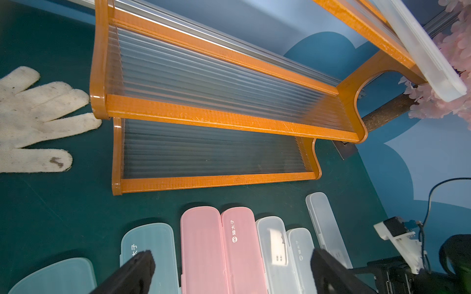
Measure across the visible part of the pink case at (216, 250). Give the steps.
Physical size ≈ 15.2 cm
Opposite edges: (181, 251), (260, 249)
Size in the image = √((260 - 181)² + (251 - 249)²) = 79 px
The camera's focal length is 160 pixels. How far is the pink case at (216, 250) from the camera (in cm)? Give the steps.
Depth = focal length × physical size / size in the image = 160 × 15.2 / 79 = 30.8 cm
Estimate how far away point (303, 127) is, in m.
0.29
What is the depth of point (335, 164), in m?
0.57
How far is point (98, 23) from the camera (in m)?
0.16
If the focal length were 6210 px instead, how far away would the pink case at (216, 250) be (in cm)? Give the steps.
Depth = focal length × physical size / size in the image = 6210 × 15.2 / 79 = 1194.8 cm
